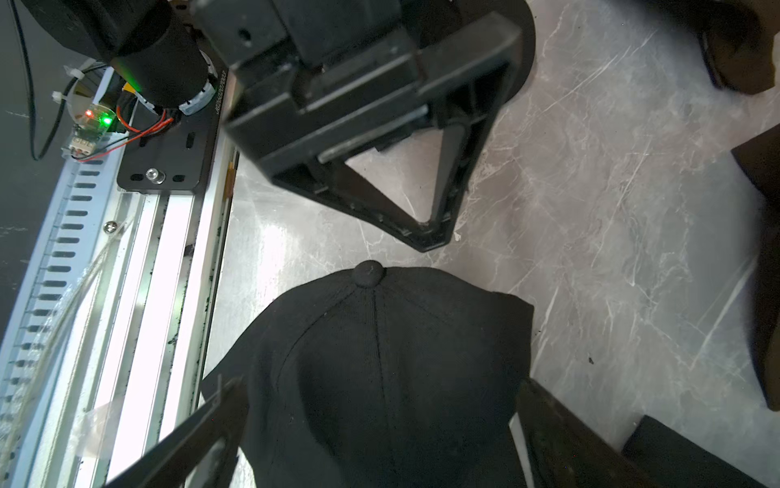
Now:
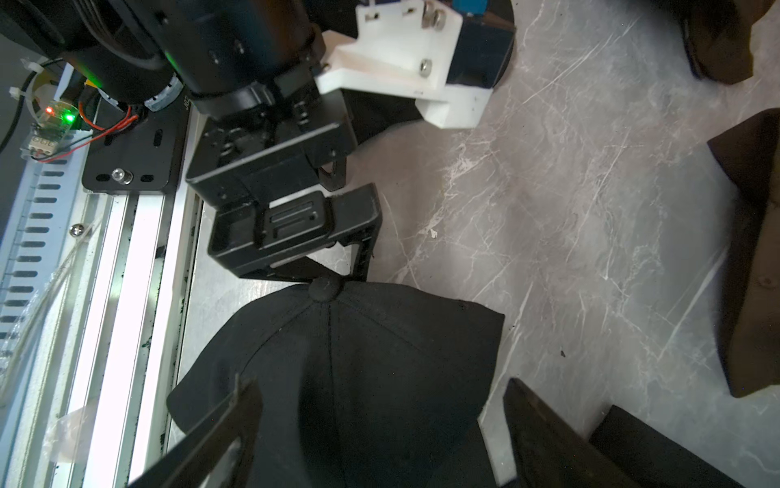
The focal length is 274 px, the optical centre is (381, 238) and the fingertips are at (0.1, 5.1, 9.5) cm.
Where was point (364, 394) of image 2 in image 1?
[412, 382]
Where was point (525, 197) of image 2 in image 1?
[548, 202]
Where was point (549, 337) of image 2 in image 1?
[576, 343]
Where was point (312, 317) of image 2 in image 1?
[357, 302]
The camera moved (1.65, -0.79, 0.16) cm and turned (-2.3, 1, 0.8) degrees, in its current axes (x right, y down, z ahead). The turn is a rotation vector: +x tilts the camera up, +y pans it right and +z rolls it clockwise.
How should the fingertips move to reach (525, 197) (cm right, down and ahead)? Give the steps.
Same point in image 1: (548, 202)
Lens distortion: small
Without the rotation = (548, 202) rotated by (2.3, -1, -0.8) degrees = (542, 189)
Disparity in x = 542 - 525 = 17 px
Pixels from centre = 542 - 381 = 161 px
Depth = (focal length × move right - pixels from centre × move ahead) / disparity = (274 × 1.65 - 161 × 0.16) / 17 = (452.1 - 25.76) / 17 = 426.34 / 17 = 25.1 cm
Right of the camera ≈ 13.2 cm
Down from the camera ≈ -3.5 cm
Offset = (right, down, depth) - fingertips = (13.2, -3.5, 25.1) - (0.1, 5.1, 9.5) = (13.1, -8.6, 15.6) cm
Between the fingers? no
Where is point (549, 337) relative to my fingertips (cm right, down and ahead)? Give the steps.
Same point in image 1: (576, 343)
Lens distortion: small
Without the rotation = (576, 343) rotated by (2.3, -1, -0.8) degrees = (568, 327)
Disparity in x = 568 - 549 = 19 px
Pixels from centre = 568 - 381 = 187 px
Depth = (focal length × move right - pixels from centre × move ahead) / disparity = (274 × 1.65 - 187 × 0.16) / 19 = (452.1 - 29.92) / 19 = 422.18 / 19 = 22.2 cm
Right of the camera ≈ 13.6 cm
Down from the camera ≈ 7.5 cm
Offset = (right, down, depth) - fingertips = (13.6, 7.5, 22.2) - (0.1, 5.1, 9.5) = (13.5, 2.4, 12.7) cm
Between the fingers? no
